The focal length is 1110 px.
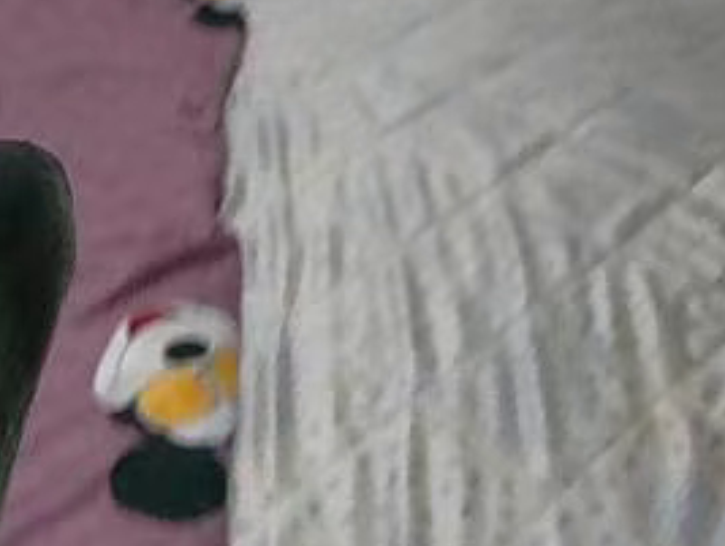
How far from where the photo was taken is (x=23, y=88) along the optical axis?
2.493 ft

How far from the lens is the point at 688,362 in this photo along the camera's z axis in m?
0.618

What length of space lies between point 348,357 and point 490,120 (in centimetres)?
25.9

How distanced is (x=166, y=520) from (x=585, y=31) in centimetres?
57.1

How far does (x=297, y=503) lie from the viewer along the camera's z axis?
53.5 centimetres

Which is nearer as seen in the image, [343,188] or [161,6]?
[343,188]

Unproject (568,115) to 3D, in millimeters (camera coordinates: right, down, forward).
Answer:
(151, -115, 803)

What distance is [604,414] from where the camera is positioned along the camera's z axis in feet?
1.919

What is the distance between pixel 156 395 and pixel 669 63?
0.517 metres

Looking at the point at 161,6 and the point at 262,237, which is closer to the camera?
the point at 262,237

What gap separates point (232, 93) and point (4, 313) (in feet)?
2.406

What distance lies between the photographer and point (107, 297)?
1.950ft

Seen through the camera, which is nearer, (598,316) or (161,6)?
(598,316)

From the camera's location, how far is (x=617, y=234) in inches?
27.54

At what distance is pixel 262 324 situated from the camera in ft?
2.049

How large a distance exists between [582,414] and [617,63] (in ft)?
1.229

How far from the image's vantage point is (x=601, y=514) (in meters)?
0.537

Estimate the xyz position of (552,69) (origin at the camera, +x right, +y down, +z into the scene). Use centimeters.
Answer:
(14.8, -15.8, 85.3)

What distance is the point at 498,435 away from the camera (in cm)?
57.0

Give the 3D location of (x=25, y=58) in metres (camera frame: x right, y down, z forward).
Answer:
(-0.243, -0.154, 0.785)

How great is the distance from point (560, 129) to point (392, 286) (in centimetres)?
21.5
